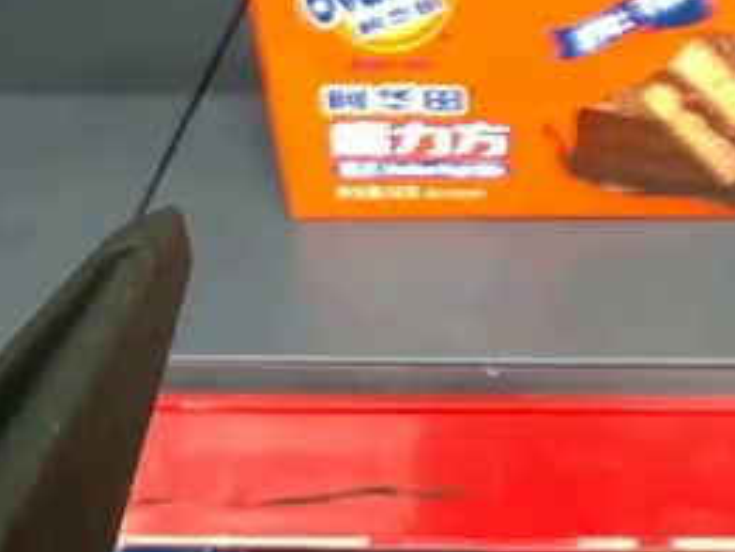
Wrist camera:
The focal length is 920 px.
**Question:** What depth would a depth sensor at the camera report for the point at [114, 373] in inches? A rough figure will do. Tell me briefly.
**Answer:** 4 inches.

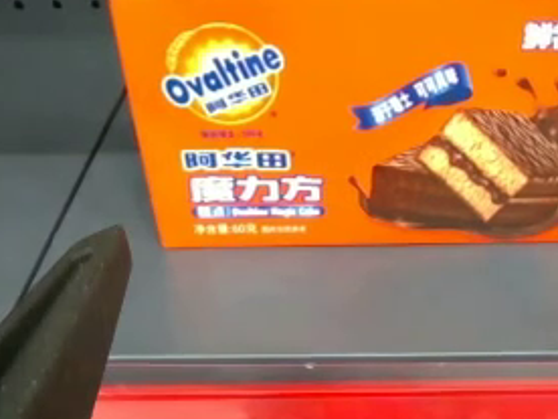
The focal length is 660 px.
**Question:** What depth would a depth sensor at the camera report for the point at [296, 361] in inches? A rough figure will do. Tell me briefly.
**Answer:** 9 inches.

